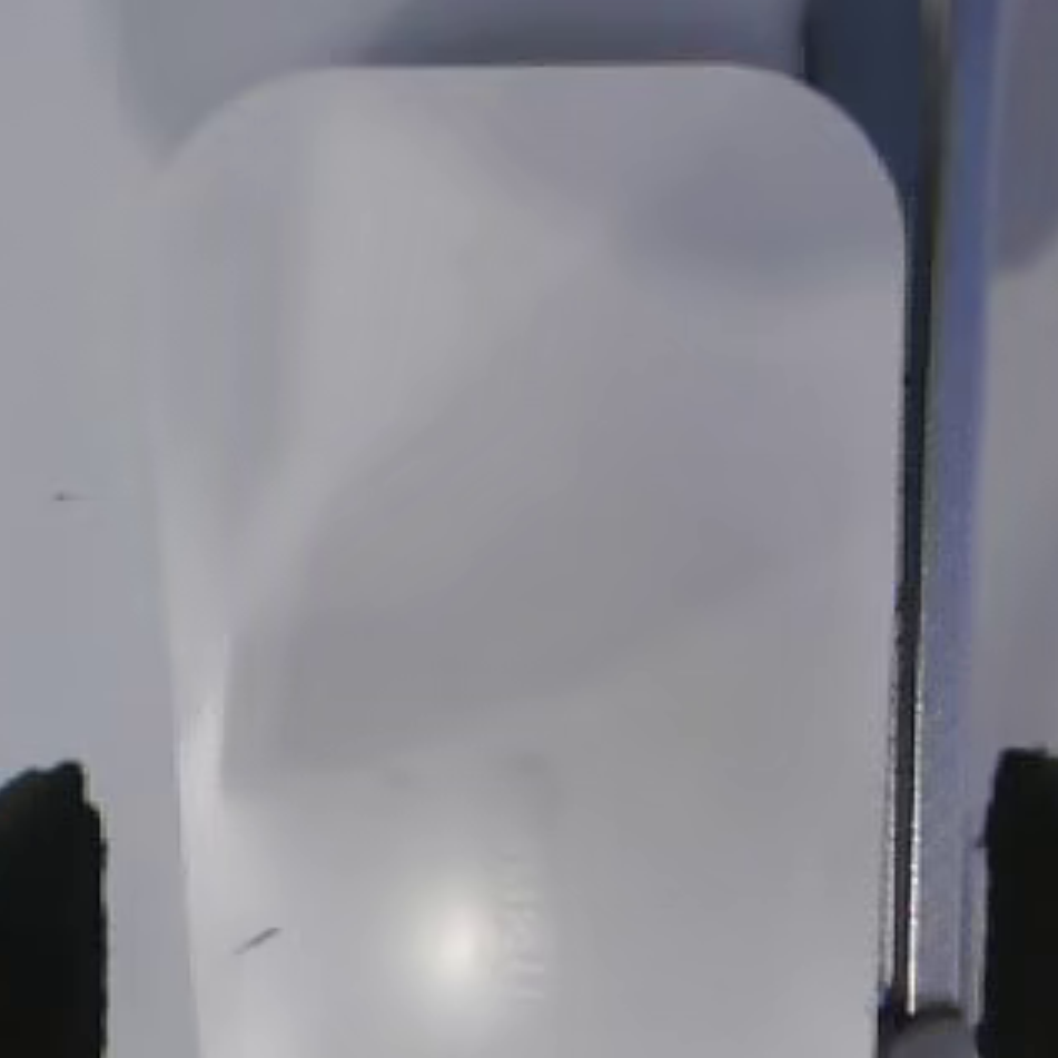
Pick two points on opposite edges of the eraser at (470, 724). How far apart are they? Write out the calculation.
Real span ≈ 6.3 cm
Endpoints: (181, 724), (886, 724)
Span in the image = 886 − 181 = 705 px
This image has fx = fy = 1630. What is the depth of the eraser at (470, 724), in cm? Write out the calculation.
Depth = focal length × real span / span in the image = 1630 × 6.3 / 705 = 14.6 cm
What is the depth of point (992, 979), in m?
0.12
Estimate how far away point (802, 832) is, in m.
0.15
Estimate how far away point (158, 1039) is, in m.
0.19
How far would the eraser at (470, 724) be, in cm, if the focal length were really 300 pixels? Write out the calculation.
Depth = focal length × real span / span in the image = 300 × 6.3 / 705 = 2.7 cm
